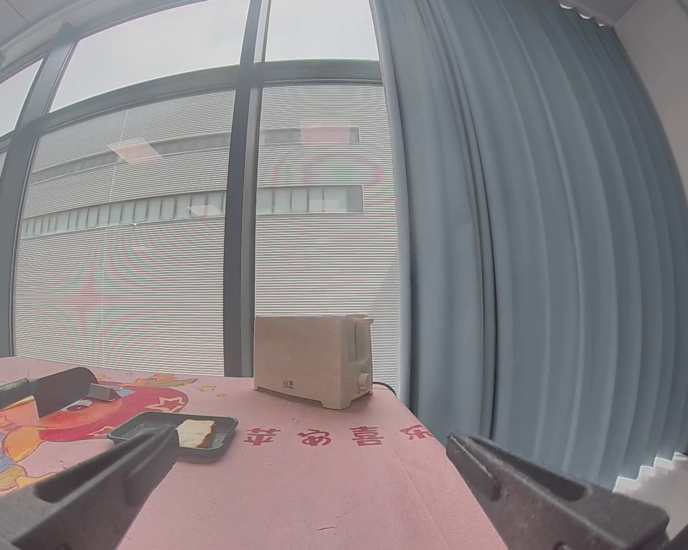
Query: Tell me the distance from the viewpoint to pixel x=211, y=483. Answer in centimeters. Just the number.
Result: 21.9
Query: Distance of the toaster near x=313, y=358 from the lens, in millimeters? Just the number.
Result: 488
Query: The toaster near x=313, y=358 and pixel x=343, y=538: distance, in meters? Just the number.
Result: 0.333
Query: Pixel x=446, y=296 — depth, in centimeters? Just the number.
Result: 81.8
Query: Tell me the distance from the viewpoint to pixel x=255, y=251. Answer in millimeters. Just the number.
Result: 1039
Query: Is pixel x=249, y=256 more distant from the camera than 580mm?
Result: Yes.
